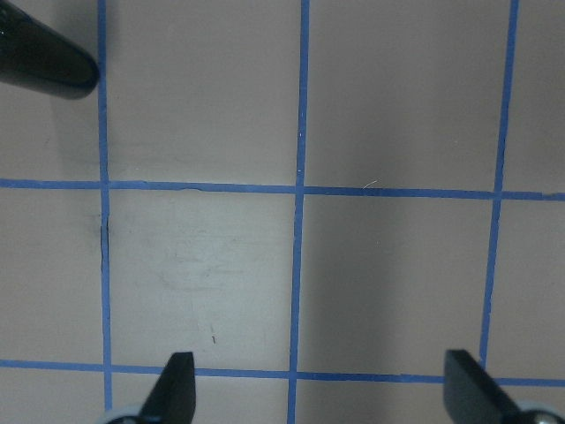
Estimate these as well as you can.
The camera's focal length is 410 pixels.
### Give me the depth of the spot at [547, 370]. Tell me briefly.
The spot at [547, 370] has a depth from the camera of 520 mm.

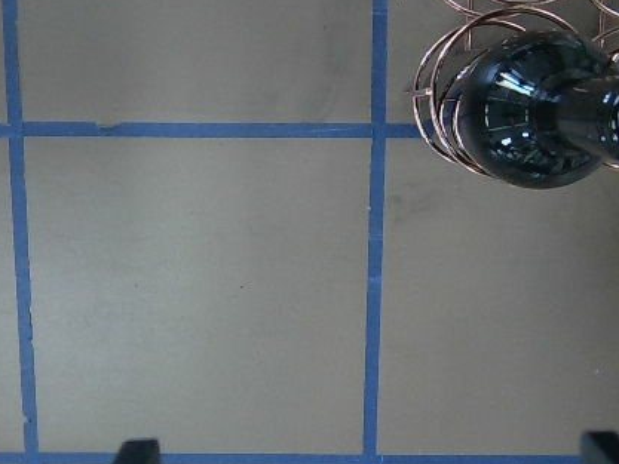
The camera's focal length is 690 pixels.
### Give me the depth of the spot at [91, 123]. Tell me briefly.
The spot at [91, 123] has a depth from the camera of 460 mm.

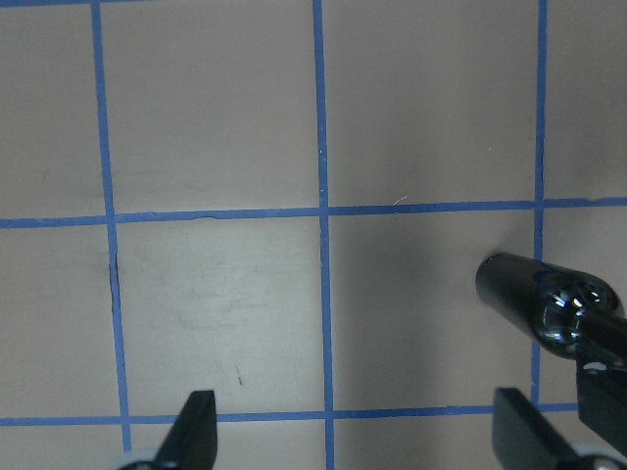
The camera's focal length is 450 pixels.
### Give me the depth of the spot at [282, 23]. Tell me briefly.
The spot at [282, 23] has a depth from the camera of 490 mm.

